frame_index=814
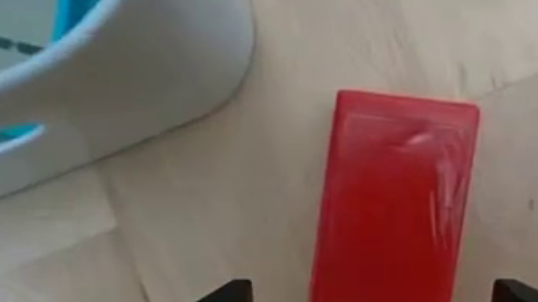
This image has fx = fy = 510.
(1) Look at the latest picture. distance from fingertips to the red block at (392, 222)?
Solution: Measured at the fingertips, my distance to the red block at (392, 222) is 1.8 cm.
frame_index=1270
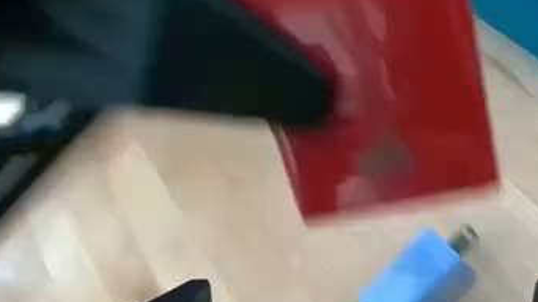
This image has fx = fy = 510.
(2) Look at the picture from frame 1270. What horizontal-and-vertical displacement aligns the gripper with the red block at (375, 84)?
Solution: For a straight-on approach to the red block at (375, 84), shift the end effector 0.2 cm left and 4.4 cm up.
